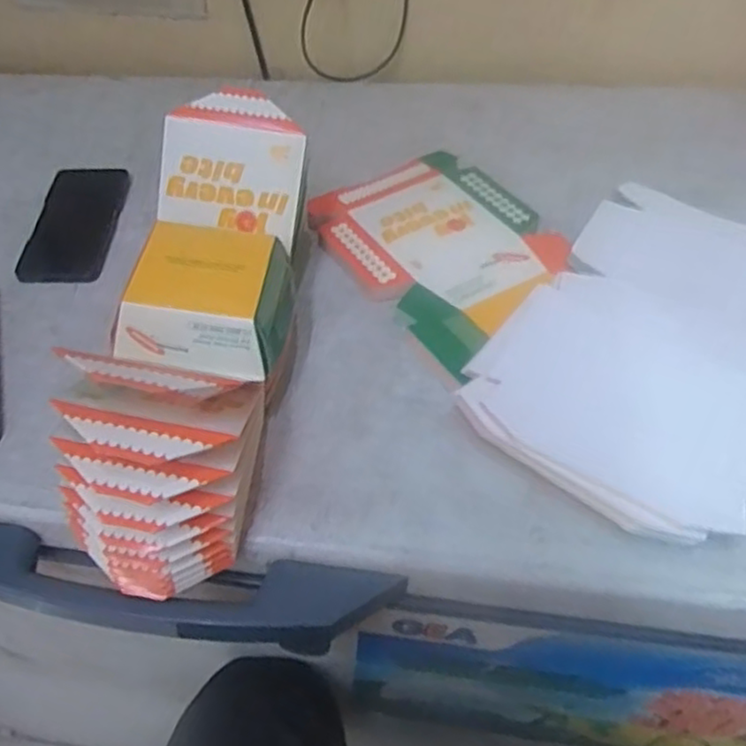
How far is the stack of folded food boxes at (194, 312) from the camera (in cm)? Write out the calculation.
Endpoints: (258, 92), (119, 589)
Physical size ≈ 35.6 cm
Size in pixels = sqrt((258 - 119)^2 + (589 - 92)^2) = 516 px
Focal length ≈ 700 px
Depth = focal length * physical size / size in pixels = 700 * 35.6 / 516 = 48.3 cm
